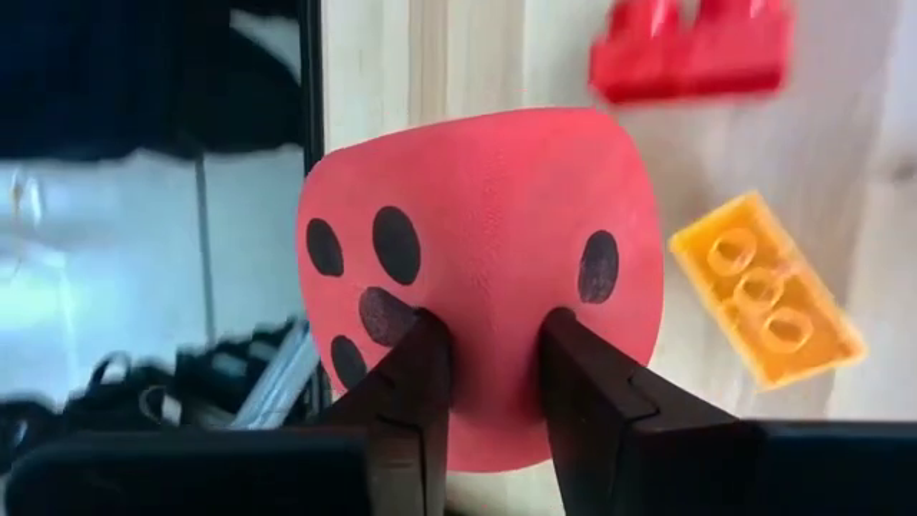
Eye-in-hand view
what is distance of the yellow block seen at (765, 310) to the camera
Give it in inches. 6.4
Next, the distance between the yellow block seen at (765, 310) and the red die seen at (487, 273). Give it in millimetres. 127
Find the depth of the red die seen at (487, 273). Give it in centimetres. 9.1
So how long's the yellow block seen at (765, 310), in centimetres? 6.4
